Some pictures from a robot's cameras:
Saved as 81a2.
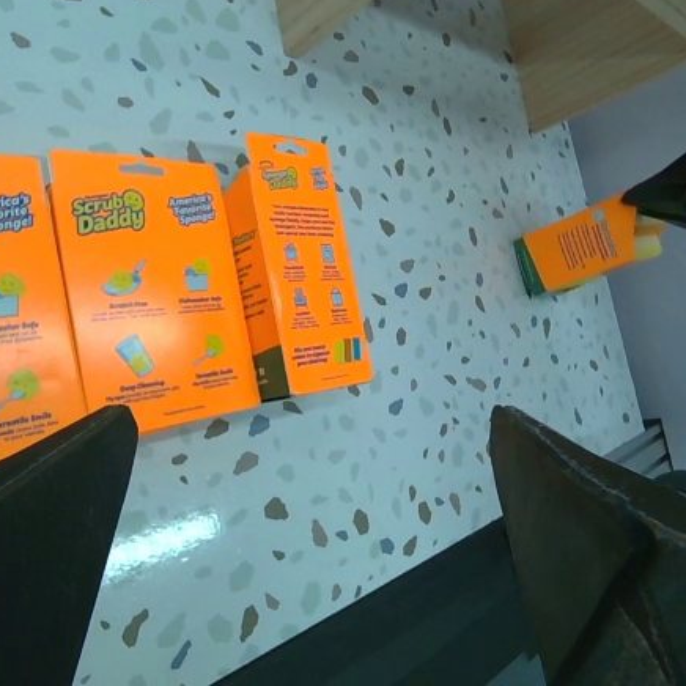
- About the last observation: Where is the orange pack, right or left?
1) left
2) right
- 1
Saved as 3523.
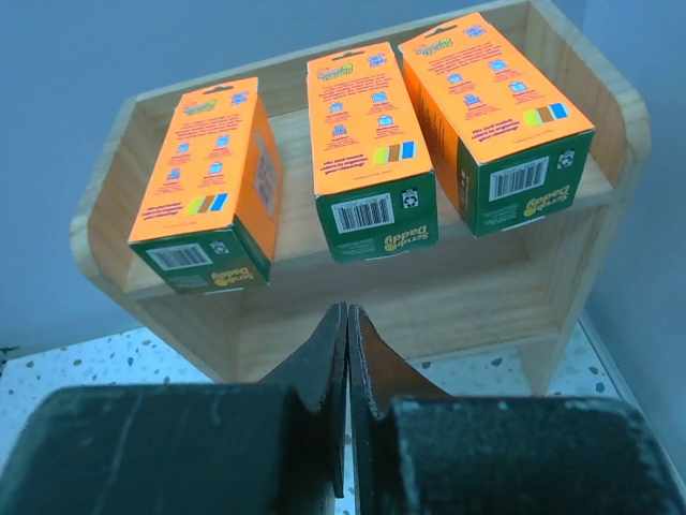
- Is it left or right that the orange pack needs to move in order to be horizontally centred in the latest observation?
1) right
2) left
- 1
